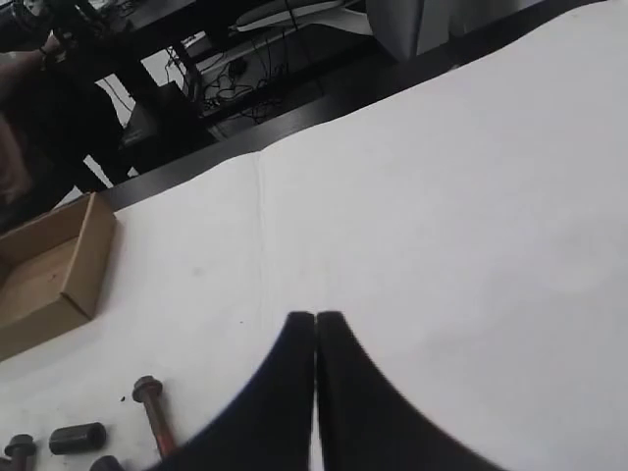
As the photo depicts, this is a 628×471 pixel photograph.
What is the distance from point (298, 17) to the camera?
3.709ft

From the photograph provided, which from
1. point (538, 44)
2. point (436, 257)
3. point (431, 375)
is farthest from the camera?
point (538, 44)

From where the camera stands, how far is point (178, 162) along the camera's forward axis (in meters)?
0.600

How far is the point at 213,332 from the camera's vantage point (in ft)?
1.205

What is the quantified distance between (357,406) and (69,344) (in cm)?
42.1

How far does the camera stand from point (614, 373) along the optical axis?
24.1cm

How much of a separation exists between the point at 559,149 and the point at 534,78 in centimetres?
10.3

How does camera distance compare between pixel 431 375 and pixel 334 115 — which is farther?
pixel 334 115

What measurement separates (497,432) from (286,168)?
0.318 m

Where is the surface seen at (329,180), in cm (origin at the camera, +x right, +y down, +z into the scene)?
(1.4, -3.2, 44.9)

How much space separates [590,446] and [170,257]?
361 mm

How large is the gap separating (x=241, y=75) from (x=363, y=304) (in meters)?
2.367

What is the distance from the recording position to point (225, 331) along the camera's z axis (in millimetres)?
364

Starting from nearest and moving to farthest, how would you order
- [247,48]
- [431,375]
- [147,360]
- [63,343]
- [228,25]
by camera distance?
[431,375] < [147,360] < [63,343] < [228,25] < [247,48]

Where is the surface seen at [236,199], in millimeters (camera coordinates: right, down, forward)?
(-78, -15, 485)

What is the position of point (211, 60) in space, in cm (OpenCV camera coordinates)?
(-62.1, -93.0, 292.2)

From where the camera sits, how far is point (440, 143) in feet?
1.389

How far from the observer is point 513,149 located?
1.257ft

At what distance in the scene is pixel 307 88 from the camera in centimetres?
218.8

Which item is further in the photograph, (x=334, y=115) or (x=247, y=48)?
(x=247, y=48)

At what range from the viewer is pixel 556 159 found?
358mm

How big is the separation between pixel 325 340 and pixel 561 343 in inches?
8.39

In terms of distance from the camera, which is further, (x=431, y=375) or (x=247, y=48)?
(x=247, y=48)
